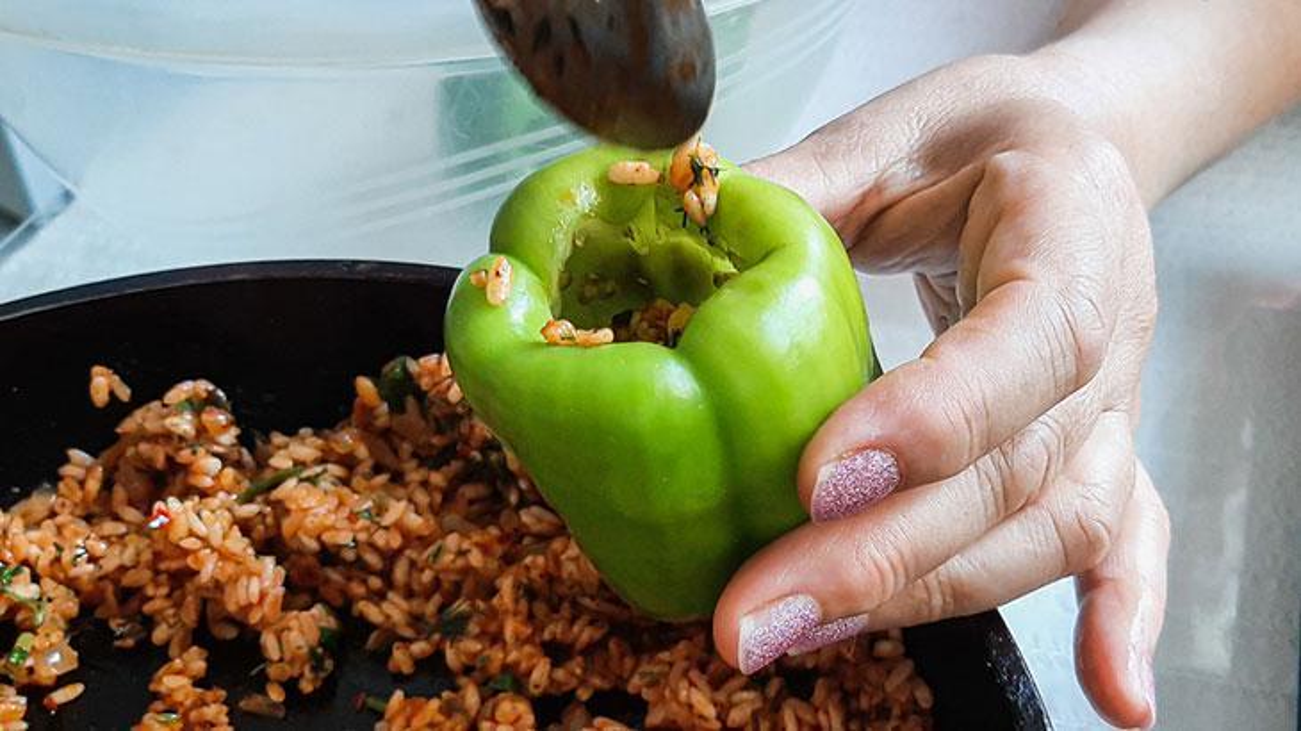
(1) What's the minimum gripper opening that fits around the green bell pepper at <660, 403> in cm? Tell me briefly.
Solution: The real-world width of the green bell pepper at <660, 403> is close to 7 centimeters.
